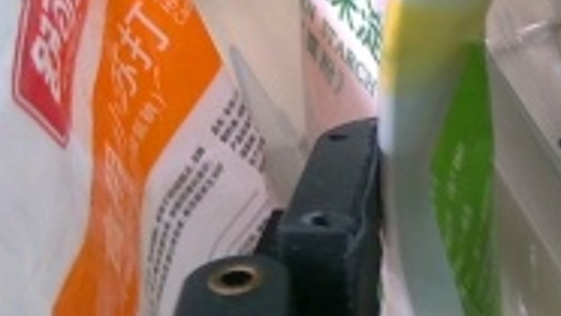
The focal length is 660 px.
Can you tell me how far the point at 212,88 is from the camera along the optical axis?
7.15 inches

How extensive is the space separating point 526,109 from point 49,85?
191mm

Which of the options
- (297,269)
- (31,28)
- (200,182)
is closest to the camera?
(297,269)

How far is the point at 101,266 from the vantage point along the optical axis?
125 millimetres

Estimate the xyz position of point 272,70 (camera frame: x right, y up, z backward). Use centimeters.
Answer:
(-0.2, 3.4, -25.6)

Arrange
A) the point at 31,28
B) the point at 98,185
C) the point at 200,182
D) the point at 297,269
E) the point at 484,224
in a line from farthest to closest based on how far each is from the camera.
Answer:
the point at 200,182
the point at 484,224
the point at 98,185
the point at 31,28
the point at 297,269

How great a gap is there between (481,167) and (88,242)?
0.294ft

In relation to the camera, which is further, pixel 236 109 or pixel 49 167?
pixel 236 109

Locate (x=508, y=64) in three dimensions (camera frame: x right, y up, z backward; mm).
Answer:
(94, 39, -260)

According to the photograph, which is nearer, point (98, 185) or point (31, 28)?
point (31, 28)

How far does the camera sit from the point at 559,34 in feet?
0.836

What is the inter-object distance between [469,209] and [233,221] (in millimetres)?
68

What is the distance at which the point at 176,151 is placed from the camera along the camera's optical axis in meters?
0.174

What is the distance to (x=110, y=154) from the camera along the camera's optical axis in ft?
0.467

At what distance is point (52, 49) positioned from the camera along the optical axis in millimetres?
107

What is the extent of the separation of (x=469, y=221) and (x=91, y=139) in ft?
0.276

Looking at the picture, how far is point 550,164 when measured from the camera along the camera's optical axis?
231 millimetres

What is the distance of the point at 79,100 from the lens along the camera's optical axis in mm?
122

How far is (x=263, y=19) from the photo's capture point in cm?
23.9

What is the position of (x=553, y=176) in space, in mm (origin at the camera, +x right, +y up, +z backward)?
(99, -7, -227)

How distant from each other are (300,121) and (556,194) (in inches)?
4.26

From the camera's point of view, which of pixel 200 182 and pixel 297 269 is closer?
pixel 297 269
